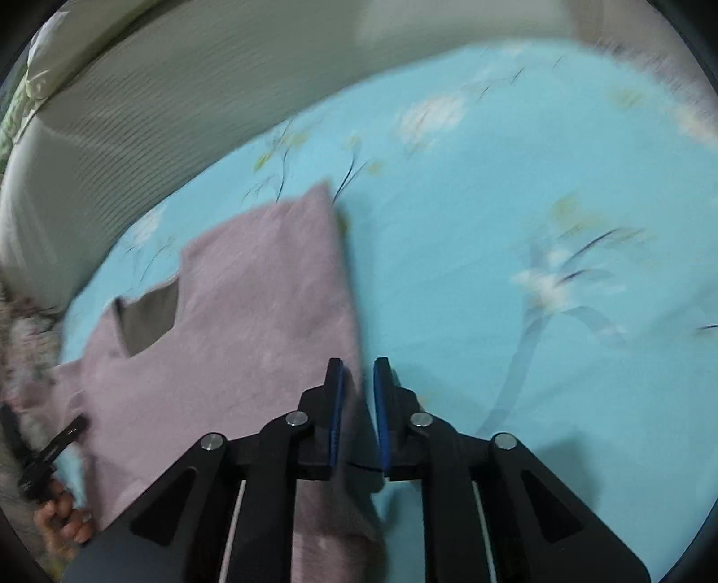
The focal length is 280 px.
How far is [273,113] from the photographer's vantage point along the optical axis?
311 millimetres

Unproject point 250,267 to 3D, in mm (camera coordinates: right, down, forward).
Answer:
(-76, -21, 188)

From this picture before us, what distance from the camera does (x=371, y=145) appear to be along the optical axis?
0.22 metres

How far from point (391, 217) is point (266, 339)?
4.39 inches

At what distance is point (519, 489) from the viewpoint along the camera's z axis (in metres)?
0.05

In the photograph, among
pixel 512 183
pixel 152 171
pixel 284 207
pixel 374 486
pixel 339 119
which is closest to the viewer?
pixel 374 486

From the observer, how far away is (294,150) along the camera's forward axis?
259 millimetres

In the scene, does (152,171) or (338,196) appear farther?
(152,171)

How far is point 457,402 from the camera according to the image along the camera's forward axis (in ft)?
0.38

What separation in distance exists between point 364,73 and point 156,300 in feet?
1.29

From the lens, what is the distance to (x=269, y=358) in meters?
0.16

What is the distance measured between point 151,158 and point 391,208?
1.227 ft

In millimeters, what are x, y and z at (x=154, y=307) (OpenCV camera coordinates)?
(-218, 11, 243)

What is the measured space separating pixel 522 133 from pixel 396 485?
258 millimetres

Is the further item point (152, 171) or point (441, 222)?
point (152, 171)

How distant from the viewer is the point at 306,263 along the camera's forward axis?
0.16m

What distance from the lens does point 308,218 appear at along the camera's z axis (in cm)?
17.8

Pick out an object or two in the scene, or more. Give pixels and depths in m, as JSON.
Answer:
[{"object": "sweater", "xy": [251, 323], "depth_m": 0.174}]
